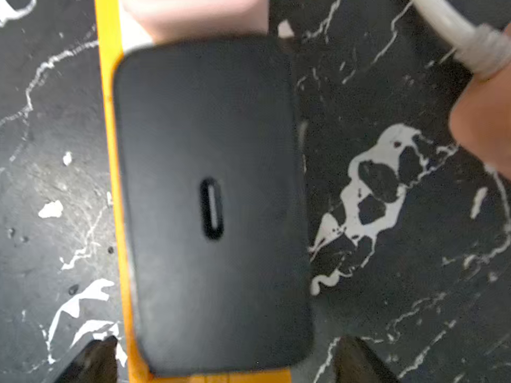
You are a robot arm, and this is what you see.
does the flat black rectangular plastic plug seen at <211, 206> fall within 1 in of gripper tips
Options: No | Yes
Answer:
No
